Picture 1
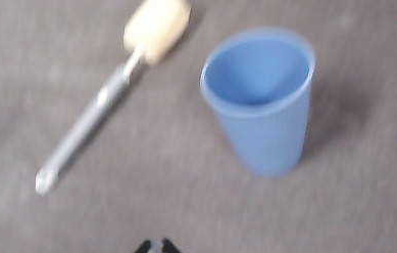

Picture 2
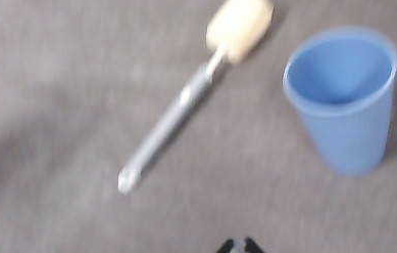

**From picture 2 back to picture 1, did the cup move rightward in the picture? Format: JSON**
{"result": "no"}

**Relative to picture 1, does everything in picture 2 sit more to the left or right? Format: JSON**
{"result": "right"}

